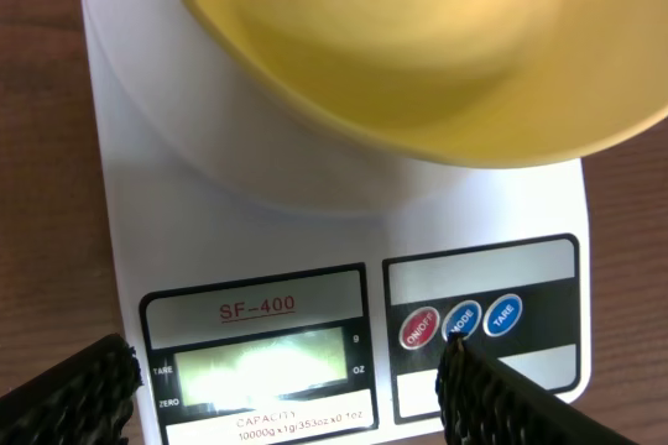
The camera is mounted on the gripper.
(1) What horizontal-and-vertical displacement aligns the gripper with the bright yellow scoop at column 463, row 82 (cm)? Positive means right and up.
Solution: +4.6, +5.9
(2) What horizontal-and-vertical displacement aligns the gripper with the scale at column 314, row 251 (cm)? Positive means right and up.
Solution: +0.8, +1.1
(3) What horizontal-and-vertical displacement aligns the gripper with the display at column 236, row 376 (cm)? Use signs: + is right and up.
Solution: -1.6, -2.4
